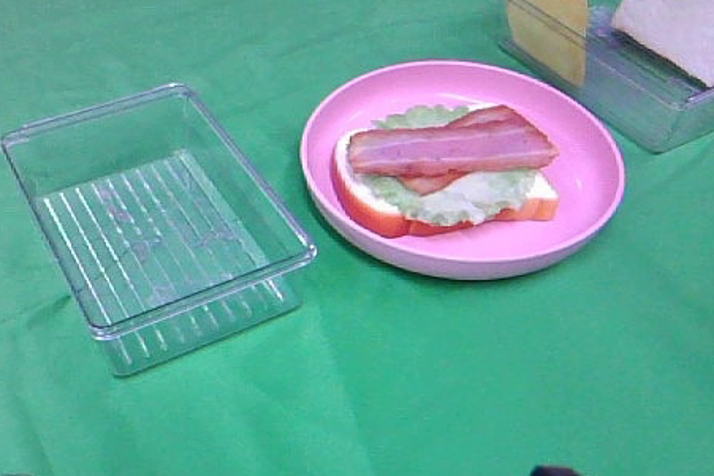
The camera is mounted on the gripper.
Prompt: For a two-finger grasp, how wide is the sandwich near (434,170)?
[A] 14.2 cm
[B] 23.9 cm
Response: [A] 14.2 cm

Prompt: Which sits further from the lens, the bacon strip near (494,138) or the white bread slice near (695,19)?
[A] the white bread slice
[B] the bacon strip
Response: [A] the white bread slice

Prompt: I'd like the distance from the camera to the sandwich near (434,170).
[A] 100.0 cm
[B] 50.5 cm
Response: [B] 50.5 cm

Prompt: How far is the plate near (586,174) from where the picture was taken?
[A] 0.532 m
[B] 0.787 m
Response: [A] 0.532 m

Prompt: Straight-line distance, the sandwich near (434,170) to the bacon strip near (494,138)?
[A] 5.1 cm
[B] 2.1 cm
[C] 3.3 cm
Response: [A] 5.1 cm

